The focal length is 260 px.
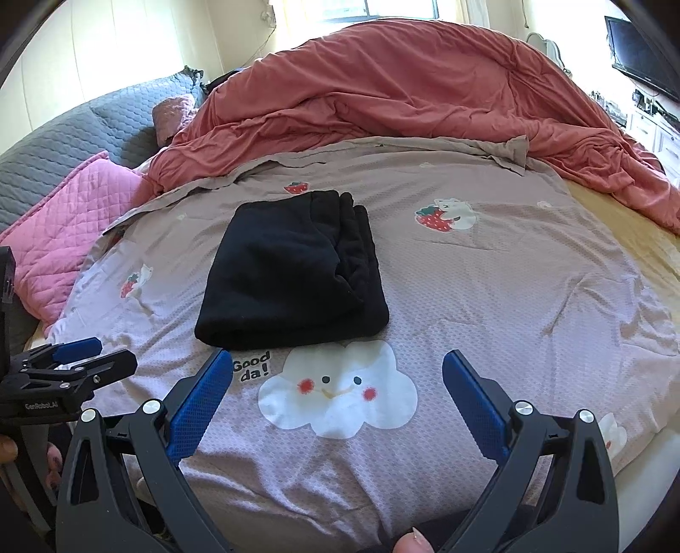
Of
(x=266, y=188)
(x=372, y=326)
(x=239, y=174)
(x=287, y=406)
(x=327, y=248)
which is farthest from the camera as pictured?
(x=239, y=174)

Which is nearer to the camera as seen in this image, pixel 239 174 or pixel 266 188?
pixel 266 188

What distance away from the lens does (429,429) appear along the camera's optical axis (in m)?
0.175

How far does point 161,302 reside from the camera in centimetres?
34.3

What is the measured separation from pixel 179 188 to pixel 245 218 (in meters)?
0.428

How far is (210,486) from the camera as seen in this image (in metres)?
0.156

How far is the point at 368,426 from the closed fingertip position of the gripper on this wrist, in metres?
0.103

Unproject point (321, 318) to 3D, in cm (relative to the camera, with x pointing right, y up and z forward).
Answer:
(-1.5, -3.6, 24.4)

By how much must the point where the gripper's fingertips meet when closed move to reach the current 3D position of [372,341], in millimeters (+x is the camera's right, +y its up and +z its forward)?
(33, -22, 115)

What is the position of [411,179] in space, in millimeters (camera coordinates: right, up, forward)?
(143, 195, 467)

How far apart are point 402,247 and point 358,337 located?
0.487ft

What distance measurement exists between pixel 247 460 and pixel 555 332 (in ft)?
1.056

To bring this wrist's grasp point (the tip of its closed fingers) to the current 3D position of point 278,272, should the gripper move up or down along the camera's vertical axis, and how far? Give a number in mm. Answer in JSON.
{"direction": "up", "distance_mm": 44}

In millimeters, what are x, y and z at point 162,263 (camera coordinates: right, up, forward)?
(-341, 33, 427)

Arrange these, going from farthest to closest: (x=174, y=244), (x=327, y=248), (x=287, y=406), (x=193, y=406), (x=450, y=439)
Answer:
(x=174, y=244) > (x=327, y=248) > (x=287, y=406) > (x=450, y=439) > (x=193, y=406)

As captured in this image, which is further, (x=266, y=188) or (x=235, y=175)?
(x=235, y=175)

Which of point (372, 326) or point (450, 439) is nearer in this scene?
point (450, 439)

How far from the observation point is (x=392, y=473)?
157 millimetres

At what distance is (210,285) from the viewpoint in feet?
0.903

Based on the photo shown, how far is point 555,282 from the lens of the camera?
0.797 feet

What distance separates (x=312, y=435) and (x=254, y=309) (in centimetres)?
13.2

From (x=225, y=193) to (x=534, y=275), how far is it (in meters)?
0.651

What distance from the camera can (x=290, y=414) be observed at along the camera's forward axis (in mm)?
206

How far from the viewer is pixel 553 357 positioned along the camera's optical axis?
183 millimetres

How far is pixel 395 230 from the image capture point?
1.211 feet

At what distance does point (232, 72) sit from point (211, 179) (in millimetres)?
1421

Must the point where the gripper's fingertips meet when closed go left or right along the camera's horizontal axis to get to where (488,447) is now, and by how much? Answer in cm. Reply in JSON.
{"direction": "right", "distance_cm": 4.9}
